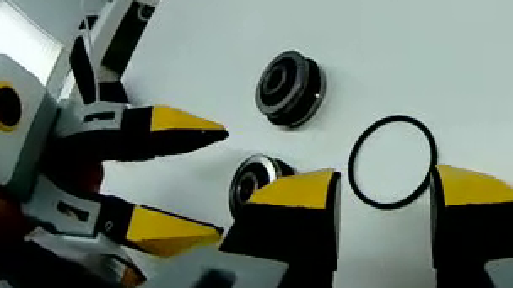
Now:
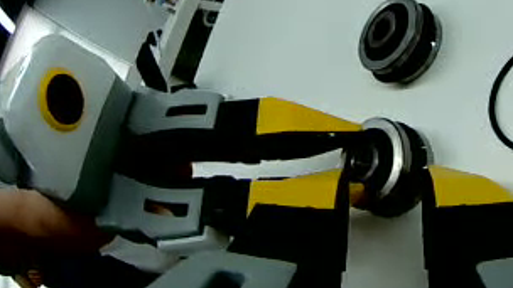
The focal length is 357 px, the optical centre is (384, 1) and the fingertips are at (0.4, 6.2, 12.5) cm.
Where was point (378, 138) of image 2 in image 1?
[260, 172]
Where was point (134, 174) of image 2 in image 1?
[53, 178]
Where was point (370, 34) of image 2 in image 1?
[266, 81]
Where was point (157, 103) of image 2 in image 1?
[77, 114]
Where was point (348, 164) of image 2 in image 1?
[235, 189]
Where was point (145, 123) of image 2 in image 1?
[68, 128]
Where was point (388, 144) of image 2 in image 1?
[266, 177]
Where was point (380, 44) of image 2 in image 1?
[272, 92]
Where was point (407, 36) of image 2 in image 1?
[293, 89]
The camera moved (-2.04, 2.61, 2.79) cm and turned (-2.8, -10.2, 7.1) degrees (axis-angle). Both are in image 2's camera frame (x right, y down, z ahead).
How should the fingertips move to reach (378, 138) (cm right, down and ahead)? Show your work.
Same point in image 1: (260, 172)
Lens distortion: too large to triangulate
Depth by eye ≈ 14.0 cm
Right of the camera ≈ -0.2 cm
Down from the camera ≈ 5.7 cm
From the fingertips = (right, down, depth) - fingertips = (-0.2, 5.7, 14.0) - (0.4, 6.2, 12.5) = (-0.6, -0.5, 1.5) cm
Between the fingers? maybe
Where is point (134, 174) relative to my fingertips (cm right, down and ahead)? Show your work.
Same point in image 1: (53, 178)
Lens distortion: too large to triangulate
Depth by eye ≈ 13.4 cm
Right of the camera ≈ -12.9 cm
Down from the camera ≈ 8.9 cm
From the fingertips = (right, down, depth) - fingertips = (-12.9, 8.9, 13.4) - (0.4, 6.2, 12.5) = (-13.3, 2.7, 0.9) cm
Between the fingers? no
